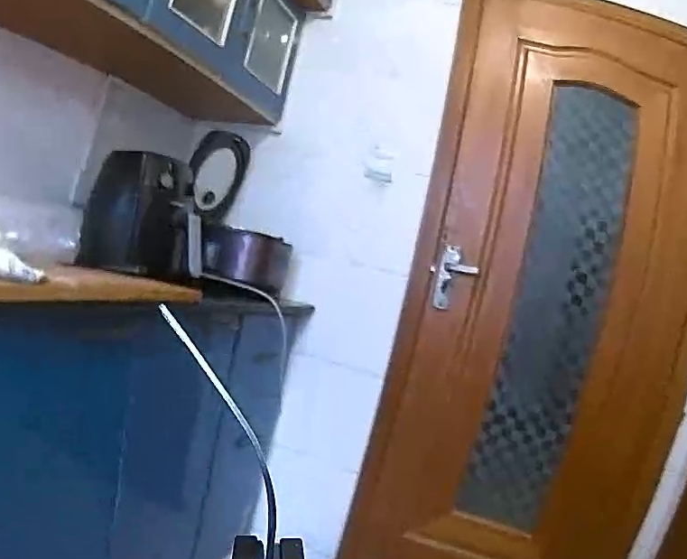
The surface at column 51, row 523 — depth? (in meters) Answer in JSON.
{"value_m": 0.7}
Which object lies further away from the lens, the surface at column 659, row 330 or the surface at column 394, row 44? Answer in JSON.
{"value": "surface at column 394, row 44"}
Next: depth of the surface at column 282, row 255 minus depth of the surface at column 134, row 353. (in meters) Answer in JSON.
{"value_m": 0.6}
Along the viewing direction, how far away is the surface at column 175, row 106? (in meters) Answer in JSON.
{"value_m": 1.6}
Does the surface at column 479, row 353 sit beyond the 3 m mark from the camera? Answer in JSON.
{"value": false}
